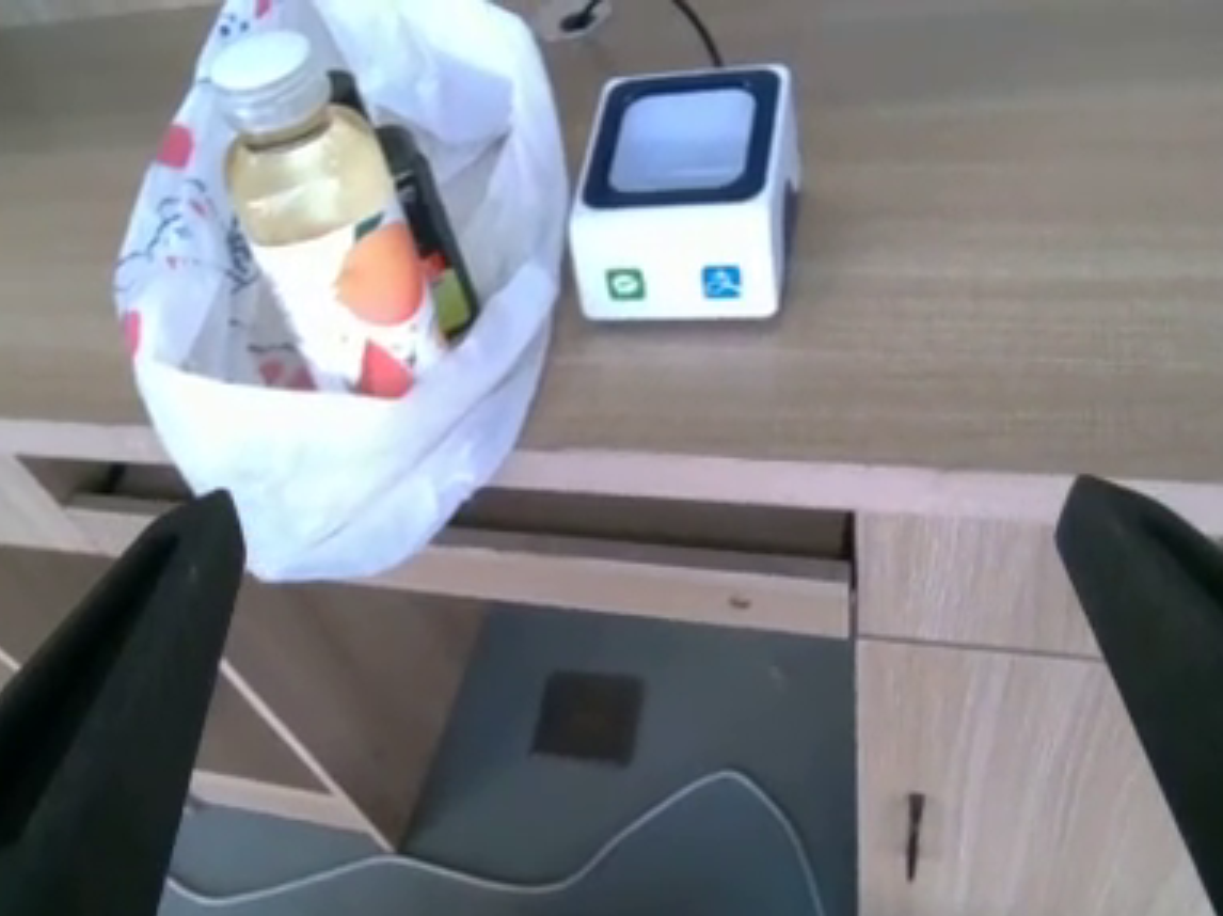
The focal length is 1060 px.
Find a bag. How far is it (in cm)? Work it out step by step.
Position in the image: (350, 469)
Opposite edges: (116, 289), (558, 289)
Span in the image = 558 - 116 = 442 px
Actual span ≈ 19.7 cm
Depth = focal length · actual span / span in the image = 1060 · 19.7 / 442 = 47.2 cm
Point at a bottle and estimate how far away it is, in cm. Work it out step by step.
Position in the image: (305, 171)
Opposite edges: (252, 245), (392, 189)
Span in the image = √((392 - 252)² + (245 - 189)²) = 151 px
Actual span ≈ 5.7 cm
Depth = focal length · actual span / span in the image = 1060 · 5.7 / 151 = 40.0 cm
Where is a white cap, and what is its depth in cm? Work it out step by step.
Position in the image: (264, 75)
Opposite edges: (225, 103), (311, 60)
Span in the image = √((311 - 225)² + (103 - 60)²) = 96 px
Actual span ≈ 3.4 cm
Depth = focal length · actual span / span in the image = 1060 · 3.4 / 96 = 37.5 cm
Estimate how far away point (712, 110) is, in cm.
49.4
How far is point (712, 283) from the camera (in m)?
0.480
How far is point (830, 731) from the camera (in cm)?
112.5
